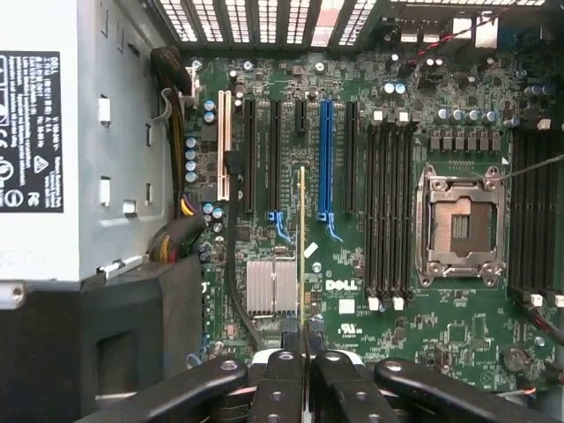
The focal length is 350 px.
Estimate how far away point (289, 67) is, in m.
0.285
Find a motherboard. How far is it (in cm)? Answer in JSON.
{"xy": [386, 231], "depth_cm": 29.0}
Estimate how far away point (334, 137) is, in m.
0.289
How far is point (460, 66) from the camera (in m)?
0.290
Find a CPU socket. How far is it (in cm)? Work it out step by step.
Position in the image: (461, 211)
Opposite edges: (460, 177), (460, 277)
Size in pixels = 277 − 177 = 100 px
Actual size ≈ 8.4 cm
Depth = focal length × actual size / size in pixels = 350 × 8.4 / 100 = 29.4 cm
